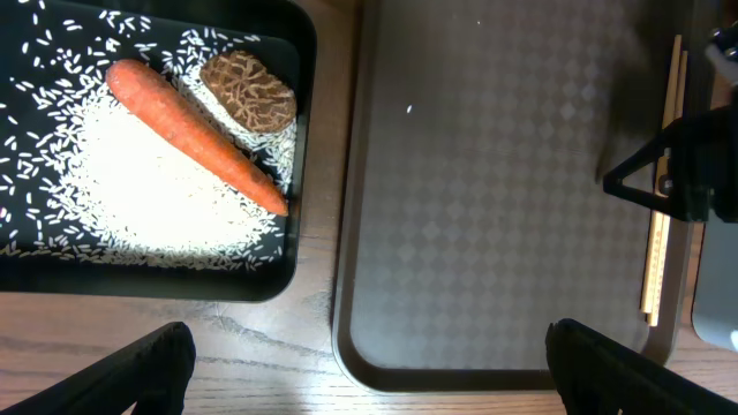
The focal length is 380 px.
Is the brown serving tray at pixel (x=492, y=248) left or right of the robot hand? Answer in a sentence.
Aligning the TCP with the brown serving tray at pixel (x=492, y=248) requires a shift to the right.
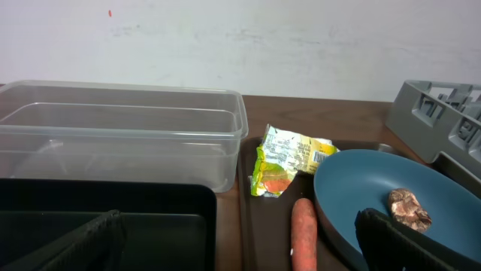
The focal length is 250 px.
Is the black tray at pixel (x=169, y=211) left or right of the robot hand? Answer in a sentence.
Aligning the TCP with the black tray at pixel (x=169, y=211) requires a shift to the left.
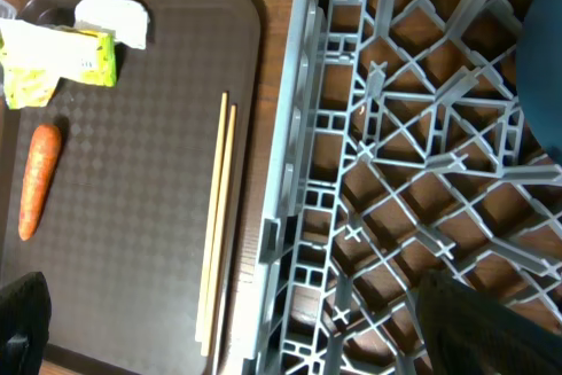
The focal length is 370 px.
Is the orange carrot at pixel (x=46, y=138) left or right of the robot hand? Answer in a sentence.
Aligning the TCP with the orange carrot at pixel (x=46, y=138) requires a shift to the left.
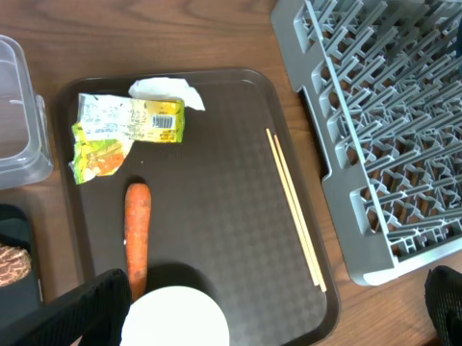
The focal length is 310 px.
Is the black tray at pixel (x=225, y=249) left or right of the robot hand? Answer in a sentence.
Aligning the TCP with the black tray at pixel (x=225, y=249) requires a shift to the left.
